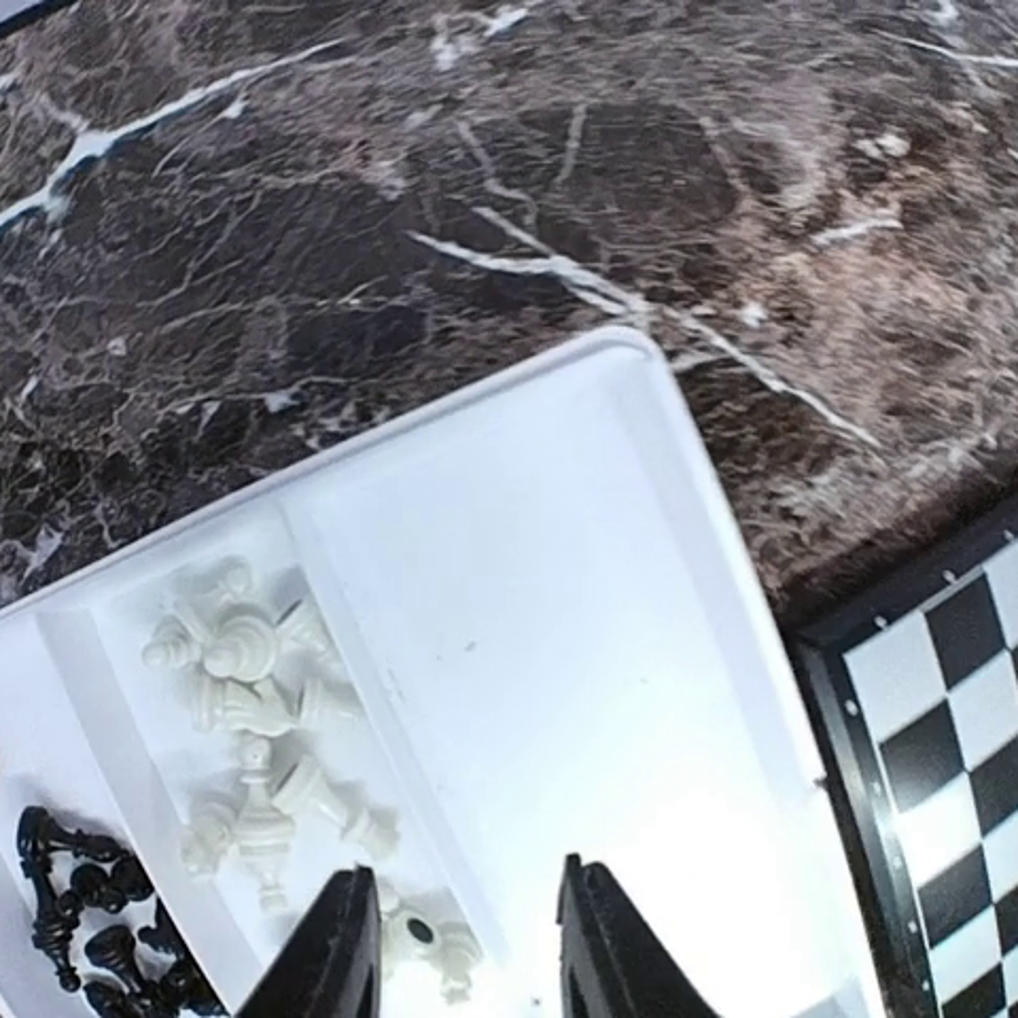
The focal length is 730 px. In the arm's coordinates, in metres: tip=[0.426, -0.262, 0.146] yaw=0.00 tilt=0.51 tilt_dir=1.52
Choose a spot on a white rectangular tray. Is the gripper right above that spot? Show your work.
White rectangular tray: pixel (520, 556)
Going straight down, the gripper lands at: (456, 731)
Gap right in the image ≈ 0.020 m
Gap up in the image ≈ 0.052 m
Image right, in the arm's axes = (cos(yaw), sin(yaw)) = (cos(0.00), sin(0.00)) = (1.000, 0.000)
Image up, in the arm's axes = (-sin(yaw), cos(yaw)) = (0.000, 1.000)
Move = gap right * image right + gap up * image up = 0.020 * (1.000, 0.000) + 0.052 * (0.000, 1.000) = (0.020, 0.052) m
Goal = tip + move = (0.426, -0.262) + (0.020, 0.052) = (0.446, -0.210) m
Distance to move = sqrt(0.020^2 + 0.052^2) = 0.056 m
Lined up (within 0.02 m)? 0.056 >= 0.02, so no
